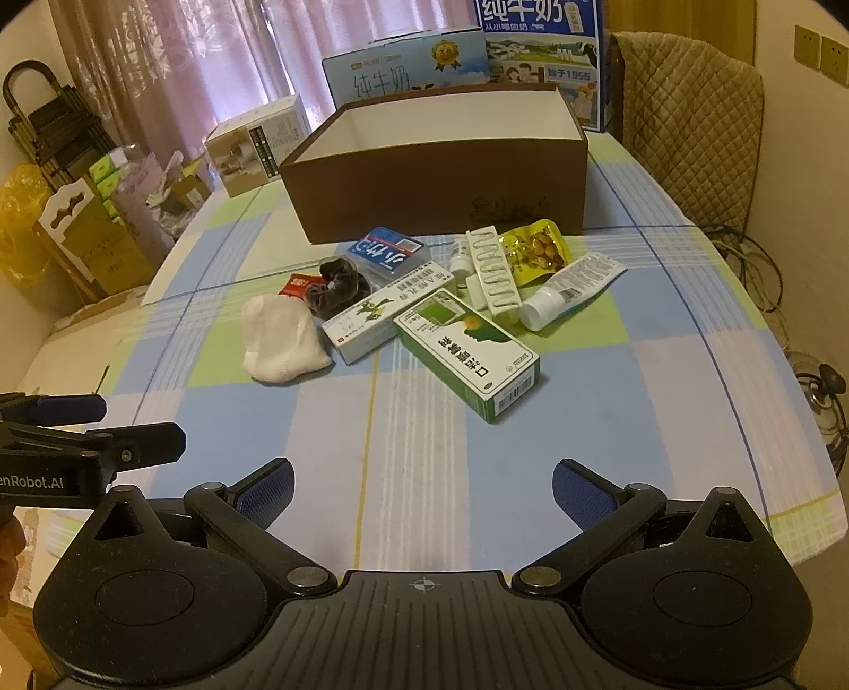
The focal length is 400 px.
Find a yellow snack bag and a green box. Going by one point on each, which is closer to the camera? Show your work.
Yellow snack bag: pixel (535, 248), depth: about 37.7 cm
Green box: pixel (473, 355), depth: about 29.2 cm
Depths: 29.2 < 37.7
Answer: green box
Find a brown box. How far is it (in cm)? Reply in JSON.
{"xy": [458, 159], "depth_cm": 36.1}
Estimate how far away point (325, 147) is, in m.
0.490
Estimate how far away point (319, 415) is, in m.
0.324
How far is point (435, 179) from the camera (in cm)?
38.5
